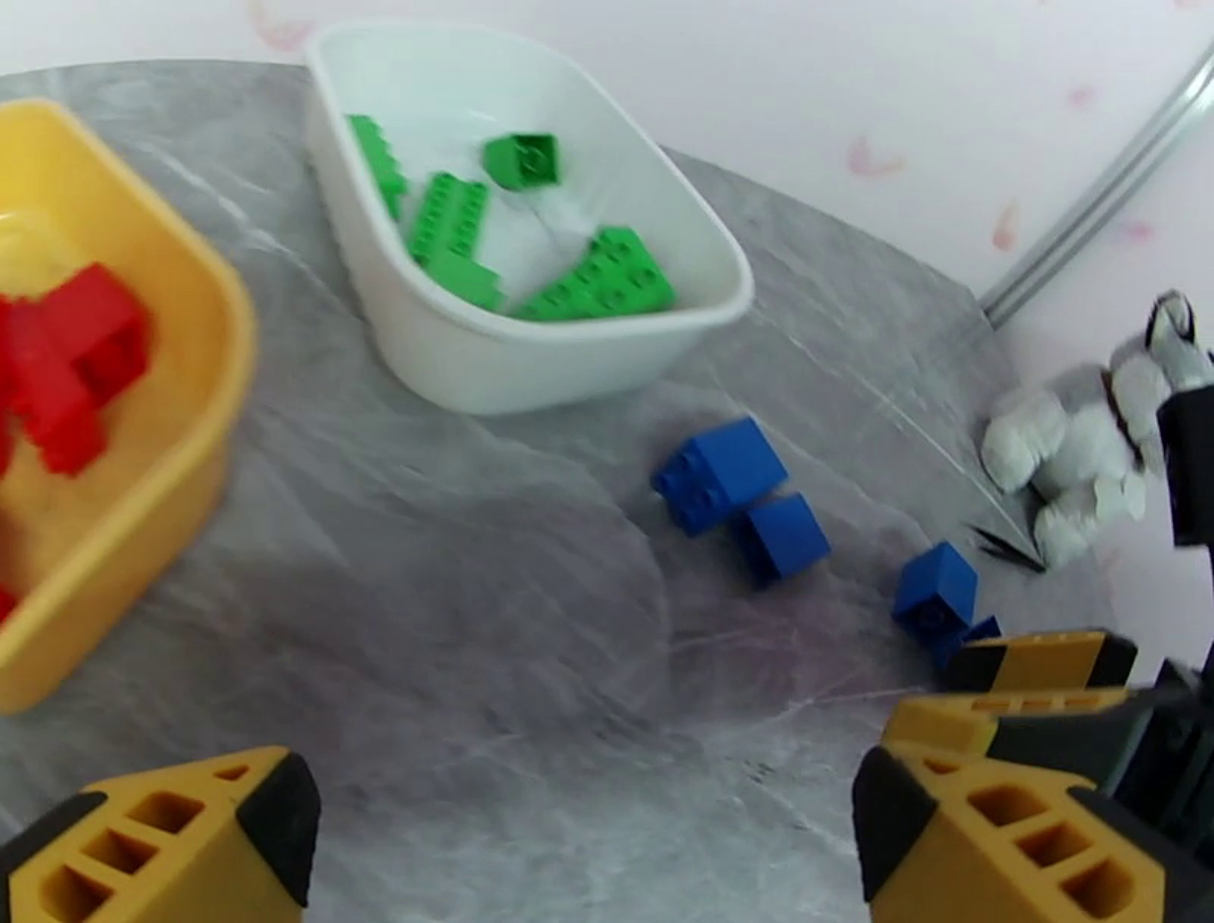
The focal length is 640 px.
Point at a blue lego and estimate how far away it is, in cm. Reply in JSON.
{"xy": [727, 466], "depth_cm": 24.3}
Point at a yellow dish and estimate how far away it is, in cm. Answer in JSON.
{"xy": [116, 553], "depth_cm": 10.9}
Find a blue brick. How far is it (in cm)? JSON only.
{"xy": [938, 588], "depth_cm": 26.8}
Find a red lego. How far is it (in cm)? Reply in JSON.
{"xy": [94, 319], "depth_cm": 15.5}
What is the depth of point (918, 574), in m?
0.290
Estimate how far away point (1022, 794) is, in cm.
6.4
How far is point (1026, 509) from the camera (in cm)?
42.3
